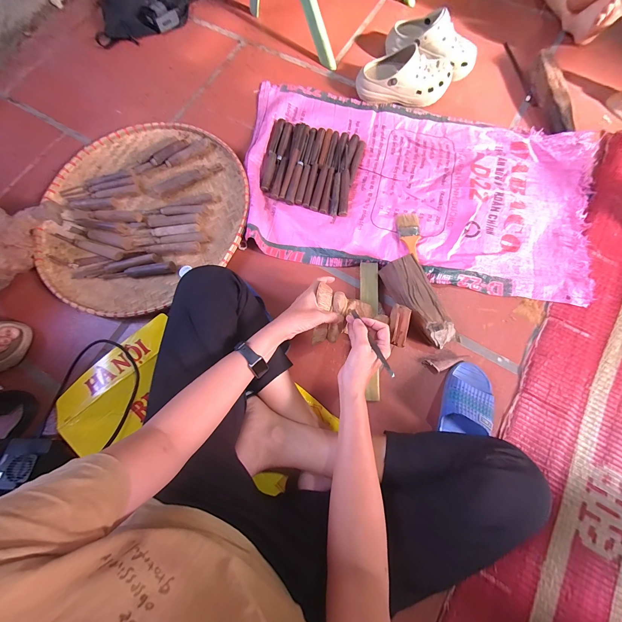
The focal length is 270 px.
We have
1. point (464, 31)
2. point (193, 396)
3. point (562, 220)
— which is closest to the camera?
point (193, 396)

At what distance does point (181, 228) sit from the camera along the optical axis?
24.26 inches

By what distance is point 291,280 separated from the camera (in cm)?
61.6

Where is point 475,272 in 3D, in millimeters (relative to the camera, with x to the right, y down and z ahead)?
(357, -84, 584)

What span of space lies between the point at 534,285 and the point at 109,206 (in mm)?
995

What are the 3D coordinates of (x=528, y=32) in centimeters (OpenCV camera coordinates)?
(62.5, -80.1, 77.4)

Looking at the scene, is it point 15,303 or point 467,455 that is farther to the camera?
point 15,303

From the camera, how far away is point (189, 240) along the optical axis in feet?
2.01

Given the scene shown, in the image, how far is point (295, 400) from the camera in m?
0.48

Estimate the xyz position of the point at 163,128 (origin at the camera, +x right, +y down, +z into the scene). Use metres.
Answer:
(-0.389, -0.480, 0.708)

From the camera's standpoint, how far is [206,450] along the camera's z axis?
38.8 centimetres

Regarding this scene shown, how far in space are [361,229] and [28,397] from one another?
779mm

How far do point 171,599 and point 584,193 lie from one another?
969 mm

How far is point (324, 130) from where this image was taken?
68.4cm

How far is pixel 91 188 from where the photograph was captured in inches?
25.80

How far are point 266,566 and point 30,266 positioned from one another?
2.435 ft

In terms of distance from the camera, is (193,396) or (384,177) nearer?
(193,396)

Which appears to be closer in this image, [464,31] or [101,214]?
[101,214]

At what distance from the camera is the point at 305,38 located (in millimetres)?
832

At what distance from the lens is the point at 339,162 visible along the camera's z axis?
657 mm

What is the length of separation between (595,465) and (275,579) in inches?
23.21

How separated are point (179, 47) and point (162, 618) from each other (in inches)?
47.95

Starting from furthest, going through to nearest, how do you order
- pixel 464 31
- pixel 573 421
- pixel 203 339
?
pixel 464 31 > pixel 573 421 > pixel 203 339
